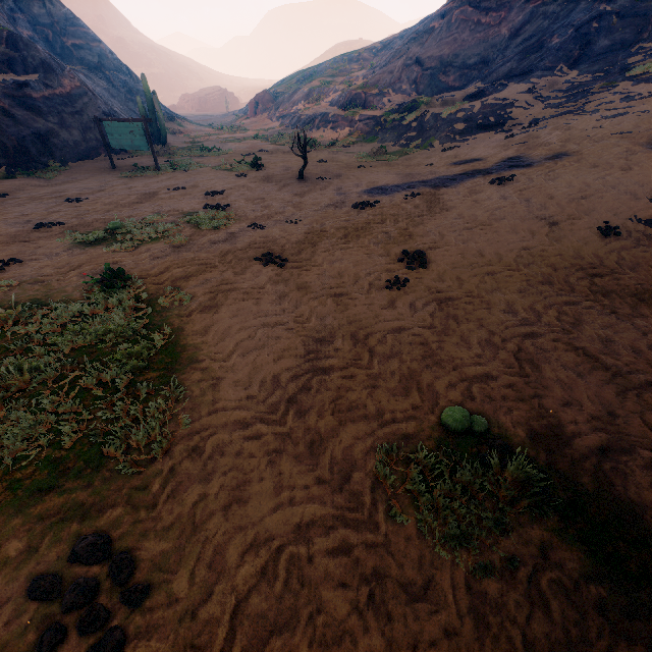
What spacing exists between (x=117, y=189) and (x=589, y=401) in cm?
1559

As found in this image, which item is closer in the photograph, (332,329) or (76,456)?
(76,456)

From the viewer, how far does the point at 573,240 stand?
715cm

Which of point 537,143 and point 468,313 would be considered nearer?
point 468,313

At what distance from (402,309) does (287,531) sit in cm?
379

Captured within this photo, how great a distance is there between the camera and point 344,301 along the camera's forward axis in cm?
577

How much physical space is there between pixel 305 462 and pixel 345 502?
22.4 inches

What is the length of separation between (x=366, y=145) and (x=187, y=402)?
21753mm

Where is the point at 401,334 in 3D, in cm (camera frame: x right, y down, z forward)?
(115, 13, 495)

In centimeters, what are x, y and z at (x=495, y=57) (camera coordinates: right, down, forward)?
(1149, -1818, 2208)

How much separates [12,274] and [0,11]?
3240 cm

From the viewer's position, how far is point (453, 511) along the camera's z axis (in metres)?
2.85

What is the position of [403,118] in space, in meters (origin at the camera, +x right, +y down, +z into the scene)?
(4.99, -13.28, 20.88)

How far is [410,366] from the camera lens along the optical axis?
4352mm

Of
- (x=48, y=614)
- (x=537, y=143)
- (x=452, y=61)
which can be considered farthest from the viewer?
(x=452, y=61)

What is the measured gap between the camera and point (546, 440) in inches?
135

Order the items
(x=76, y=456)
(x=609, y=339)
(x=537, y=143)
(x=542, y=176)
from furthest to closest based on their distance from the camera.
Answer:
(x=537, y=143) > (x=542, y=176) > (x=609, y=339) > (x=76, y=456)

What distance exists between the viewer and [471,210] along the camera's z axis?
871cm

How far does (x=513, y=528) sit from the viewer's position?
274cm

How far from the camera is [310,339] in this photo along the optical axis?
4.89m

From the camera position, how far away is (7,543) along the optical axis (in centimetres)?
270

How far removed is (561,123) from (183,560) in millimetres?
17184

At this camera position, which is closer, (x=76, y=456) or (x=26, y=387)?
(x=76, y=456)
